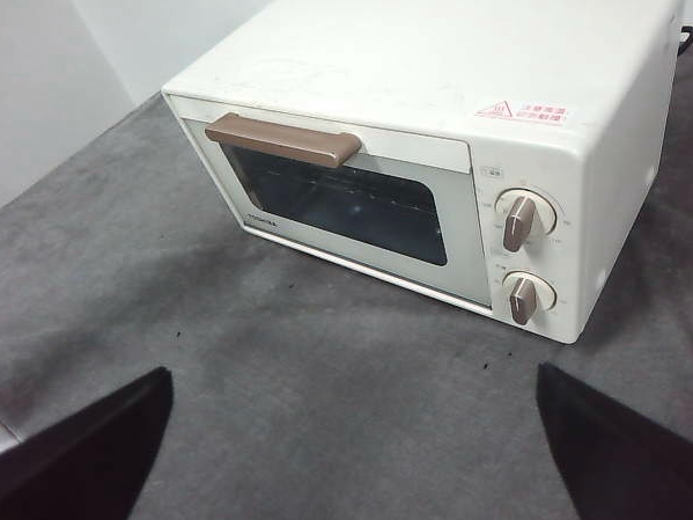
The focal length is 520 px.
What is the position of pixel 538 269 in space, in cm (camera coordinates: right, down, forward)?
(12.4, 0.6, 33.6)

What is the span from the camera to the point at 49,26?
112.3 centimetres

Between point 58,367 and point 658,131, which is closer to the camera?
point 658,131

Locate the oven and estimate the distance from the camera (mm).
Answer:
(437, 143), 309 mm

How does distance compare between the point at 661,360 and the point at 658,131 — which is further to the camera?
the point at 658,131

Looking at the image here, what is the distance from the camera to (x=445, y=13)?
39.9 centimetres

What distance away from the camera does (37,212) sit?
2.593 feet

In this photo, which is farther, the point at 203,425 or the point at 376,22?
the point at 203,425

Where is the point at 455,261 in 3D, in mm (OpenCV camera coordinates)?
(82, 1, 391)

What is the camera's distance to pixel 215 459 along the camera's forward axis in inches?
16.97

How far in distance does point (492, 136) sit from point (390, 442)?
24.0 centimetres

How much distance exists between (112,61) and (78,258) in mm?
741

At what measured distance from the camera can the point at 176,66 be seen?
111.3 centimetres

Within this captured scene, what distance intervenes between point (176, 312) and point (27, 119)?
860 millimetres

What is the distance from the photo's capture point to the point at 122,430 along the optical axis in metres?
0.10

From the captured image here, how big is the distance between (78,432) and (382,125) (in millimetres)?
276

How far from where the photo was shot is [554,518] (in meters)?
0.33

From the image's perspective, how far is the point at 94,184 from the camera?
0.80 m
